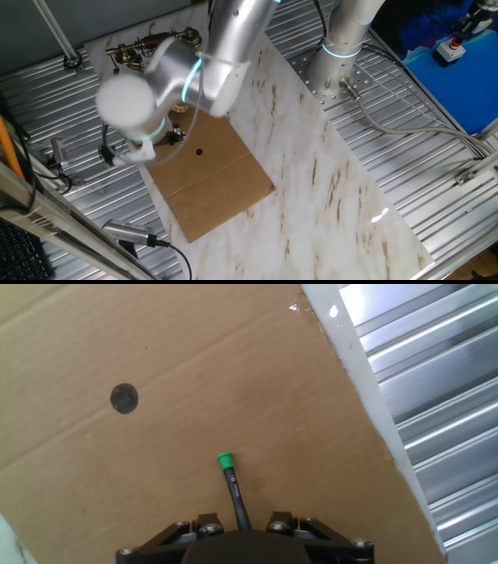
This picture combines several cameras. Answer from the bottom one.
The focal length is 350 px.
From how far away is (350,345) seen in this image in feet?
0.893

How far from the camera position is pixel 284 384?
0.269 m

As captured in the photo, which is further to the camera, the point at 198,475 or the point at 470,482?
the point at 470,482

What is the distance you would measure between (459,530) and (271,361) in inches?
8.63

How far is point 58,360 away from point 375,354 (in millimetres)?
239

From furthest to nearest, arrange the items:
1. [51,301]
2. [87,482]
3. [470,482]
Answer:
[470,482]
[87,482]
[51,301]

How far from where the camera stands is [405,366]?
0.919ft

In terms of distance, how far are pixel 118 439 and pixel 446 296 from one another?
276 millimetres

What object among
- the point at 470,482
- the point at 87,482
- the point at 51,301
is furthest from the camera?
the point at 470,482

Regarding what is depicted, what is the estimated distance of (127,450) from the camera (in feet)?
0.886

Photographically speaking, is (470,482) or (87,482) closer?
(87,482)

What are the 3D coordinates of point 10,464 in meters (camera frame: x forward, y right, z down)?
(0.269, -0.183, 0.034)

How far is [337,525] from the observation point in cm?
28.8

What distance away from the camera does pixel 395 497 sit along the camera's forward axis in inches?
11.34

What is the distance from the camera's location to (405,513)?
0.955ft

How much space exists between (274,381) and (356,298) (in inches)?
3.51

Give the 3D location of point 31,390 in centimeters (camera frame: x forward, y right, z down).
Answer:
(26.0, -16.2, -2.3)

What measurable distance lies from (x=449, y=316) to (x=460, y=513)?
16.5 centimetres

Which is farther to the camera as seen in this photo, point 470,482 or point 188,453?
point 470,482

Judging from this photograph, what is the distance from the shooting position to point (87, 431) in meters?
0.267

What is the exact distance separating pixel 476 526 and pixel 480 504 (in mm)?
20

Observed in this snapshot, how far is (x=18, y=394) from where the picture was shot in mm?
260

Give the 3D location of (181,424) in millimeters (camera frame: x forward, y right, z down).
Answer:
(269, -53, 3)
